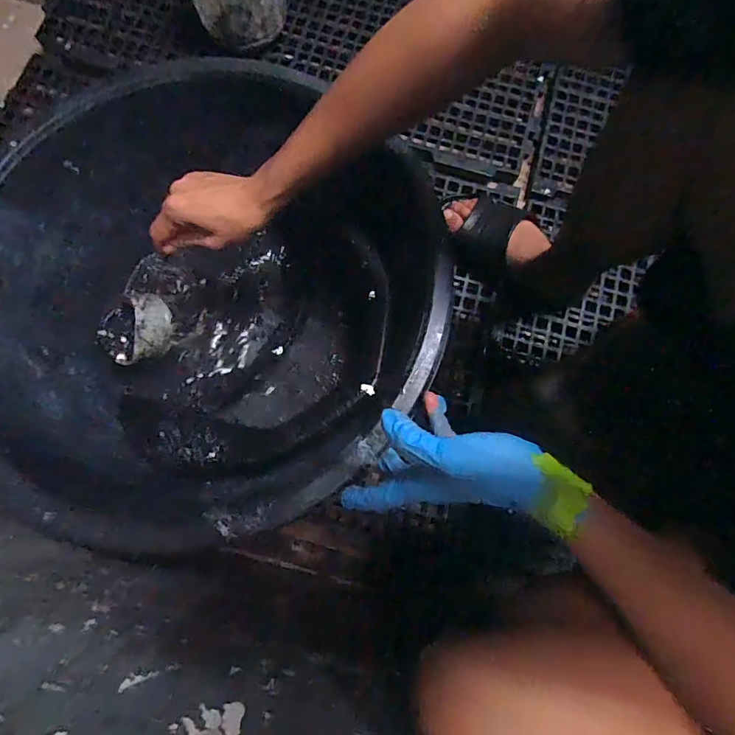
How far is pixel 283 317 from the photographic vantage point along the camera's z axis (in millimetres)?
679

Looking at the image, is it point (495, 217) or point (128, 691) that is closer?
point (128, 691)

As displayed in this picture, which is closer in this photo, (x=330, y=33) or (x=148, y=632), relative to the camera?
(x=148, y=632)

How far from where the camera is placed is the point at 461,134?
744 mm

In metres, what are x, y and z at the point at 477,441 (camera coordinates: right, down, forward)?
(0.075, 0.048, 0.296)

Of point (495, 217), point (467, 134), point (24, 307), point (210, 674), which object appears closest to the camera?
point (210, 674)

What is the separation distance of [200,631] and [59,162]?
0.548 m

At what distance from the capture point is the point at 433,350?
0.431 meters

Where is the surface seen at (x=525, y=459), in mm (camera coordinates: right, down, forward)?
(106, 60, 293)

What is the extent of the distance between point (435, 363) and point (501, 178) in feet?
1.613

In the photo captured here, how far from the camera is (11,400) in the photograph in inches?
19.06

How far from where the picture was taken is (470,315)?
71.7 cm

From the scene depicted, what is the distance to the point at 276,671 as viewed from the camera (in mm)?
400

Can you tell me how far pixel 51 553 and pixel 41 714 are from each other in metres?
0.248

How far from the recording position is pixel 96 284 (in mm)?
601

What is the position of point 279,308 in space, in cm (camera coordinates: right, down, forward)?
(-13.7, -9.7, 68.3)

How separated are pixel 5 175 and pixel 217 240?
273 mm

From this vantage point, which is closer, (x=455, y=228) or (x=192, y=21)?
(x=455, y=228)

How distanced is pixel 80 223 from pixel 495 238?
0.588 m

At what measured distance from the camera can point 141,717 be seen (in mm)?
308

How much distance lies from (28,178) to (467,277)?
605mm

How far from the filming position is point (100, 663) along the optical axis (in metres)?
0.350

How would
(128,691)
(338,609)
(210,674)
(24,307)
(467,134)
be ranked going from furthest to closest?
(467,134), (24,307), (338,609), (210,674), (128,691)
